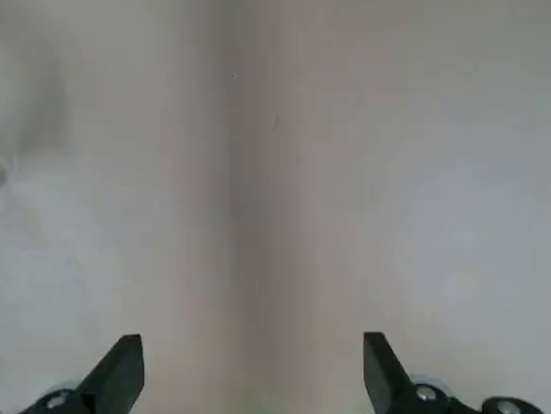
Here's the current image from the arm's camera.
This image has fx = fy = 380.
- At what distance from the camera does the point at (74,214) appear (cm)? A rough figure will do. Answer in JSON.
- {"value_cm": 63}
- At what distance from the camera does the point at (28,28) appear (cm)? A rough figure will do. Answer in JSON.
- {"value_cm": 58}
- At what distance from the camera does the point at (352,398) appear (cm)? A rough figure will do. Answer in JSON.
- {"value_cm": 68}
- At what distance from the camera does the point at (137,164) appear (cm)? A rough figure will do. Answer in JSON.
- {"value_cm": 61}
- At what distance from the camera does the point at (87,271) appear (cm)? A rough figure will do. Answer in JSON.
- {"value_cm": 64}
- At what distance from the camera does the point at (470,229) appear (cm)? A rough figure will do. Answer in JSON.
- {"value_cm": 62}
